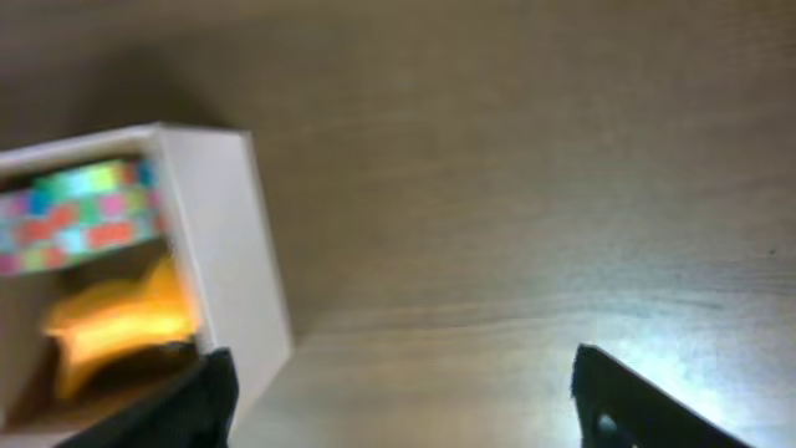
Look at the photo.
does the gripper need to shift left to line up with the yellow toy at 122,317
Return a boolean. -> true
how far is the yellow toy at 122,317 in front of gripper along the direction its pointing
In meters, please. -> 0.16 meters
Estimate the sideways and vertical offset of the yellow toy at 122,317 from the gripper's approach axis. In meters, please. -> 0.20 meters left / 0.11 meters down
